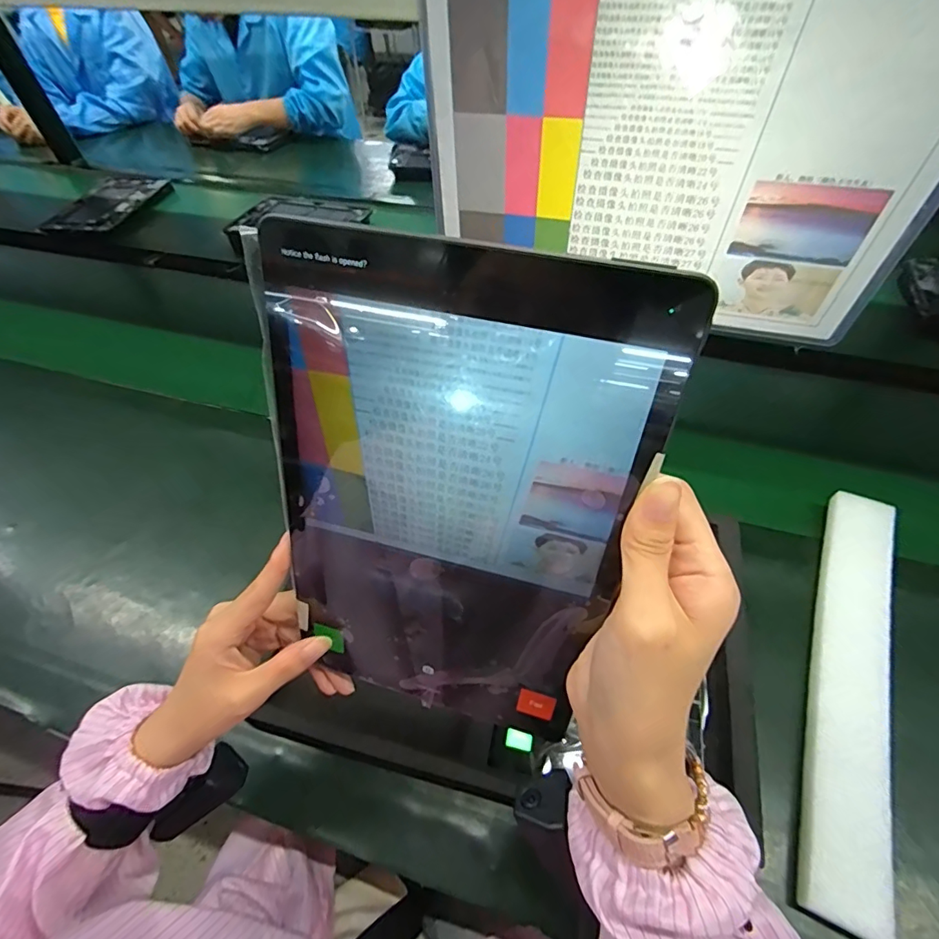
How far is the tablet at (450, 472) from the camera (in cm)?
22.9
